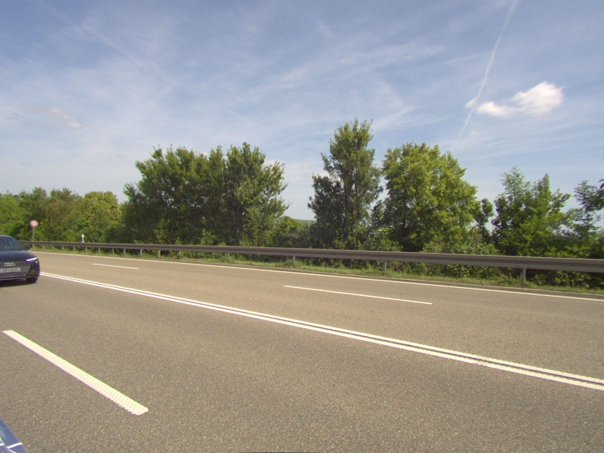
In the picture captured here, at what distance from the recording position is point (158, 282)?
36.3 ft

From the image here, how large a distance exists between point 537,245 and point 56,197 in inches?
1800

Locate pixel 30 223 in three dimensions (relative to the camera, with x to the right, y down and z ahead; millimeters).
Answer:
(-29437, -357, 39375)

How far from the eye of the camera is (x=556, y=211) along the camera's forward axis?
1464cm

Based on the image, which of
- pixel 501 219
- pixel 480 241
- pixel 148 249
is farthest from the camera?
pixel 148 249

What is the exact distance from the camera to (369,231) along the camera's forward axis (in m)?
17.0

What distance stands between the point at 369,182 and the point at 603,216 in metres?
7.73

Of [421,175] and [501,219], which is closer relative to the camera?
[501,219]

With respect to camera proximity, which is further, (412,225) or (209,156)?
(209,156)

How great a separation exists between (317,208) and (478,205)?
7.11 meters

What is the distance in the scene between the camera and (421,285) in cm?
1096

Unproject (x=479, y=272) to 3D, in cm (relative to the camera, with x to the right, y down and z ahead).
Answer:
(607, 155, 1329)

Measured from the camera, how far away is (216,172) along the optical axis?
24051 mm

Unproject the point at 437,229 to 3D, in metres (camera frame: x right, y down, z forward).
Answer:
(6.01, 0.12, 17.12)

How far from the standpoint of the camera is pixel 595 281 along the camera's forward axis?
11.7 metres

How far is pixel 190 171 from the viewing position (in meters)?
25.1

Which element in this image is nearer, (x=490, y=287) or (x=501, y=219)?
(x=490, y=287)

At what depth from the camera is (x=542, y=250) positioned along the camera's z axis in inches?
480

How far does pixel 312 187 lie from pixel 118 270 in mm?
9252

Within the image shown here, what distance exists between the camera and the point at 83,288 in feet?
32.2

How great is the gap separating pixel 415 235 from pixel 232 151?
13463 millimetres

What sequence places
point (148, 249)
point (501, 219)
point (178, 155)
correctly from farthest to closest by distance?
point (178, 155) → point (148, 249) → point (501, 219)

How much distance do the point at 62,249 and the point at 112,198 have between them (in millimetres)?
28590
